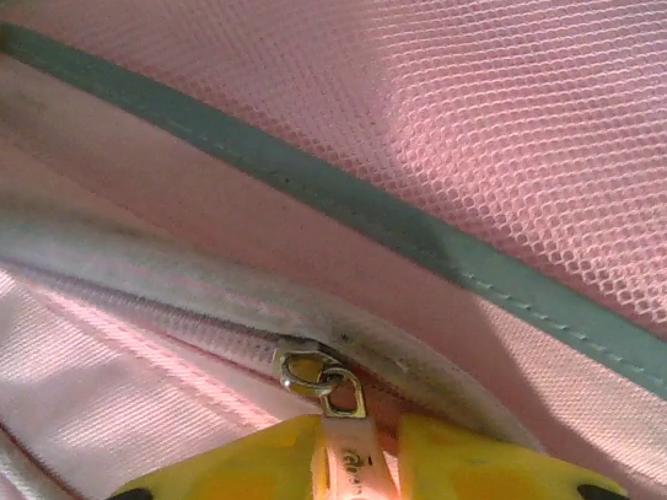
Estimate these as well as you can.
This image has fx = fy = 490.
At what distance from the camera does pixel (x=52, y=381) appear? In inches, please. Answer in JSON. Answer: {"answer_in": 4.2}
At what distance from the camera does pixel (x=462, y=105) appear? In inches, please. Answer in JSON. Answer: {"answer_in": 3.5}
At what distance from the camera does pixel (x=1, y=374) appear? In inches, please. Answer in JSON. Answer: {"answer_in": 4.3}
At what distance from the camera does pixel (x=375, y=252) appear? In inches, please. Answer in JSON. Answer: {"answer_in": 3.7}
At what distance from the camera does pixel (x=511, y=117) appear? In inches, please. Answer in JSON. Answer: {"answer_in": 3.5}
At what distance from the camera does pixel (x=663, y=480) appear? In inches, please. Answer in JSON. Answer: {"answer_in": 3.4}
